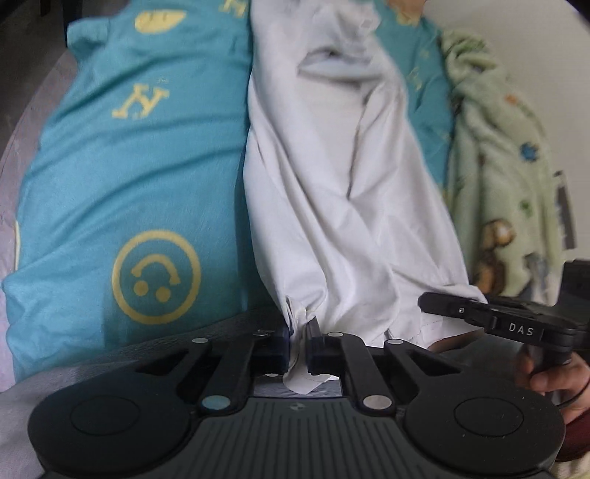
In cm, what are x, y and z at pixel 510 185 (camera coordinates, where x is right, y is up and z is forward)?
(40.8, 14.1, 40.1)

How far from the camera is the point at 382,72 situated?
33.6cm

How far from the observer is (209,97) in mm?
243

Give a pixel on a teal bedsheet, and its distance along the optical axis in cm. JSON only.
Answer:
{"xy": [139, 177], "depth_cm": 20.4}

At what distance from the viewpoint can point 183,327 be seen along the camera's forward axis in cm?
21.6

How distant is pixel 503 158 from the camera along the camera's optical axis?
422 millimetres

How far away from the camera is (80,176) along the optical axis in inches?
7.05

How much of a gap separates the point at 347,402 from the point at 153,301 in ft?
0.637

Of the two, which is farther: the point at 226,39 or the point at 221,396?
the point at 226,39

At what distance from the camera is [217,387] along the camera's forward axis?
0.067m

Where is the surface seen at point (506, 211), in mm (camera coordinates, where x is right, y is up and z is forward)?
(371, 84, 384)

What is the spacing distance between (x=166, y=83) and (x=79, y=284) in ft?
0.690

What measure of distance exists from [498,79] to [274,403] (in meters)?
0.883

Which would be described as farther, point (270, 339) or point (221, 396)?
point (270, 339)

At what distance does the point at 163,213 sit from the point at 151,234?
21 mm

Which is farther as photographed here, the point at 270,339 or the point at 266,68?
the point at 266,68

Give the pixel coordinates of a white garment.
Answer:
[332,177]

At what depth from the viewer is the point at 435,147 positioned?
0.477 meters

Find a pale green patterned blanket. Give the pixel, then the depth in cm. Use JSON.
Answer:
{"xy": [493, 154], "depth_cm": 43.1}

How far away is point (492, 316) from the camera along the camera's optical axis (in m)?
0.204
